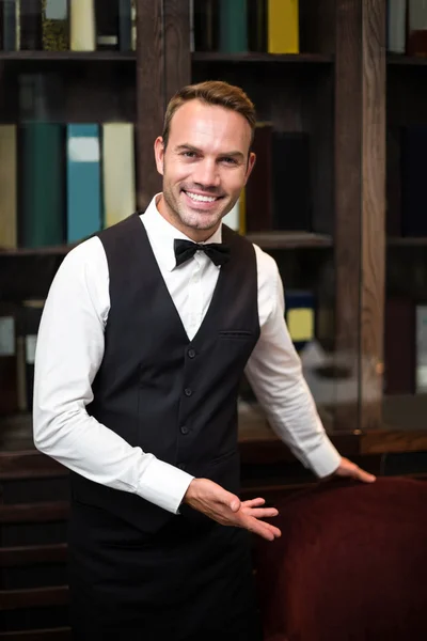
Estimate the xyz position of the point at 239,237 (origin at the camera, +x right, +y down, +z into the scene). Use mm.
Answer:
(61, -193, 2100)

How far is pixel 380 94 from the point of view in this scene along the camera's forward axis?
8.01 feet

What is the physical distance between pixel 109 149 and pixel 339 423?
100 centimetres

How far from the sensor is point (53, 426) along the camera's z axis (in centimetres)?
176

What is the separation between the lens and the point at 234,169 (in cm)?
187

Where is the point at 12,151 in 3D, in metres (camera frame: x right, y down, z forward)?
(-0.54, -0.45, 2.40)

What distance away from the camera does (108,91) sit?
7.94ft

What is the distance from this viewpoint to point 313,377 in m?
2.60

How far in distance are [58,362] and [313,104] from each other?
118 centimetres

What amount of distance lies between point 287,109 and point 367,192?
33 centimetres

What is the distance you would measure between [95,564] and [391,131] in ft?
4.57

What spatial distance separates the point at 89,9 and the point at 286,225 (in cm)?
79

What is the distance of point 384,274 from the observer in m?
2.52

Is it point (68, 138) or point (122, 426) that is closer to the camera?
point (122, 426)

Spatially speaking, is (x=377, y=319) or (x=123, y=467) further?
(x=377, y=319)

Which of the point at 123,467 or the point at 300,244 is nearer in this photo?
the point at 123,467

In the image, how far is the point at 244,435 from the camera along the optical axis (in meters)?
2.52

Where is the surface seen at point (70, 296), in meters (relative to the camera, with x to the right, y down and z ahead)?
(-0.28, -0.05, 1.79)

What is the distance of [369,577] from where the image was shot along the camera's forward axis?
1.71 m

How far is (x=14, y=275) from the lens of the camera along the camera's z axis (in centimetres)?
243

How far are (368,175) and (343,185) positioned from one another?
7 centimetres
